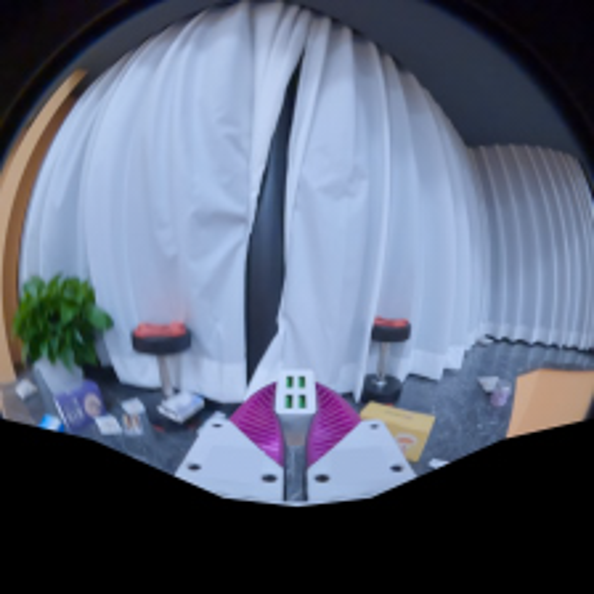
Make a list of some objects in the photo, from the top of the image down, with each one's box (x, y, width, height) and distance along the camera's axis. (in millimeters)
- white curtain: [249, 19, 236, 376]; 596 mm
- red and black stool: [361, 318, 50, 85]; 682 mm
- red and black stool: [133, 324, 58, 74]; 457 mm
- yellow cardboard box: [361, 403, 74, 58]; 383 mm

